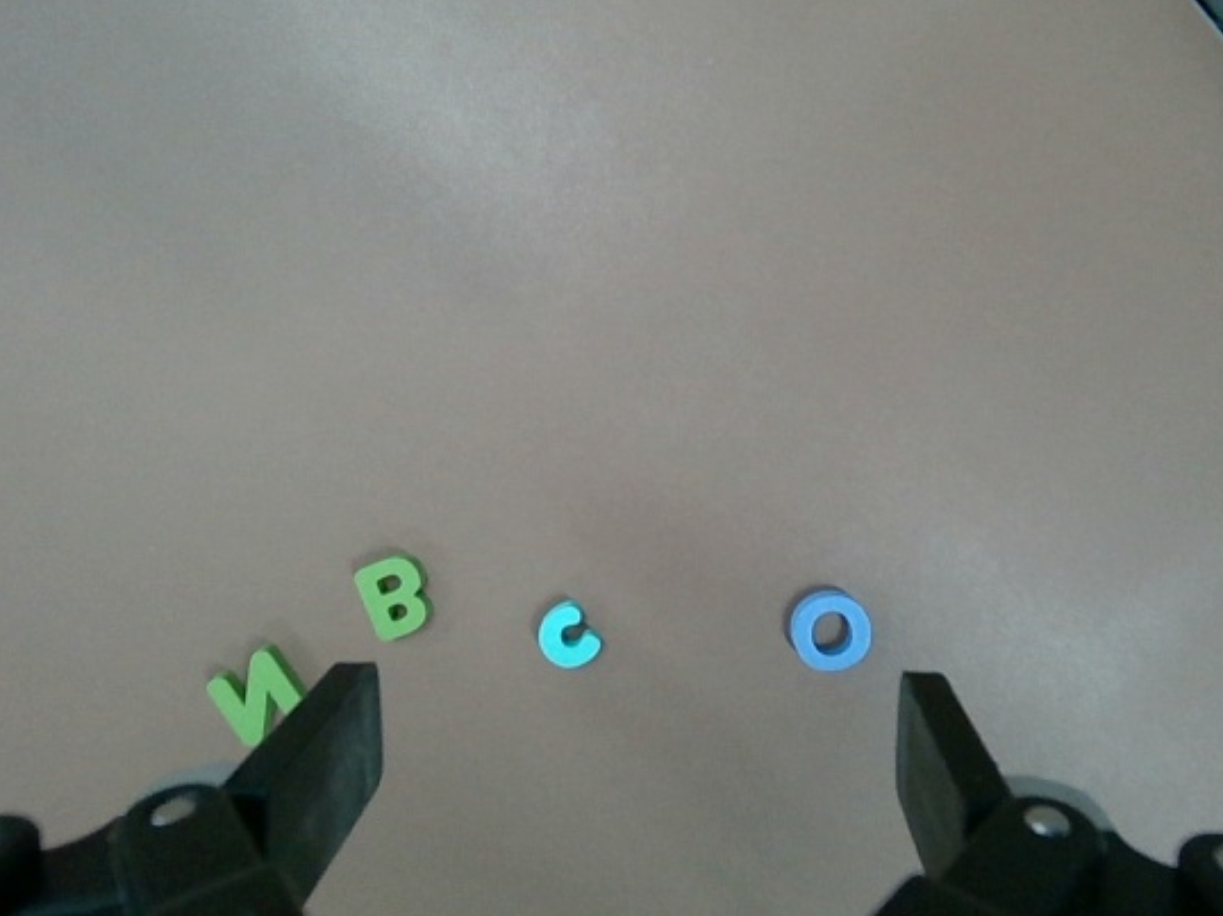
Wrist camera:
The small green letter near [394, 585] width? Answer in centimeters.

2.5 cm

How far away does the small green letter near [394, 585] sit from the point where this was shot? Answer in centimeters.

35.9 cm

